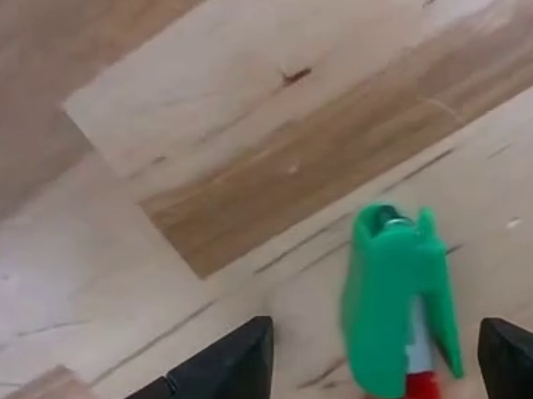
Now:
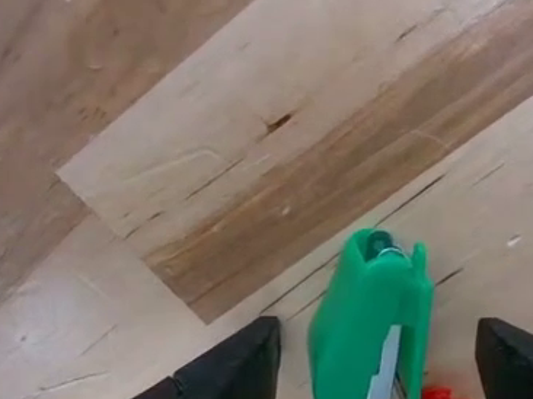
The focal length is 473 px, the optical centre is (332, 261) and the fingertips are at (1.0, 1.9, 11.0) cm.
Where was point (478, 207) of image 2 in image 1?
[484, 184]
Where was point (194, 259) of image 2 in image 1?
[194, 210]
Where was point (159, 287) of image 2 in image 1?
[155, 236]
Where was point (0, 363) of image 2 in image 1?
out of view
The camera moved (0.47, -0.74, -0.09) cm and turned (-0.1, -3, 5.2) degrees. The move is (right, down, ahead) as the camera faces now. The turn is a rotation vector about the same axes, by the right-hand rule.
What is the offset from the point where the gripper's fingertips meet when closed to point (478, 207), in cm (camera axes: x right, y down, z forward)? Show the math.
Same point in image 1: (484, 184)
Lens distortion: small
Without the rotation = (484, 184) rotated by (0.1, 3, -5.2) degrees = (504, 167)
Shift in y = 167 - 207 = -40 px
Pixels from centre = 167 - 261 = -94 px
Depth = (focal length * move down - pixels from centre * move ahead) / shift = (473 * (-0.74) - (-94) * (-0.09)) / (-40) = (-350.02 - 8.46) / (-40) = -358.48 / (-40) = 9.0 cm
Right of the camera = (x - centre x) * depth / focal length = (478 - 332) * 9.0 / 473 = 2.8 cm
Down from the camera = (y - centre y) * depth / focal length = (207 - 261) * 9.0 / 473 = -1.0 cm
Offset = (right, down, depth) - fingertips = (2.8, -1.0, 9.0) - (1.0, 1.9, 11.0) = (1.8, -2.9, -2.0) cm
Is that point where the fingertips would close? no
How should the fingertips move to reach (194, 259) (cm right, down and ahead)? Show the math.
Same point in image 1: (194, 210)
Lens distortion: small
Without the rotation = (194, 210) rotated by (0.1, 3, -5.2) degrees = (216, 221)
Shift in y = 221 - 259 = -38 px
Pixels from centre = 221 - 261 = -40 px
Depth = (focal length * move down - pixels from centre * move ahead) / shift = (473 * (-0.74) - (-40) * (-0.09)) / (-38) = (-350.02 - 3.6) / (-38) = -353.62 / (-38) = 9.3 cm
Right of the camera = (x - centre x) * depth / focal length = (194 - 332) * 9.3 / 473 = -2.7 cm
Down from the camera = (y - centre y) * depth / focal length = (259 - 261) * 9.3 / 473 = 0.0 cm
Offset = (right, down, depth) - fingertips = (-2.7, 0.0, 9.3) - (1.0, 1.9, 11.0) = (-3.7, -1.9, -1.7) cm
Is that point where the fingertips would close? no
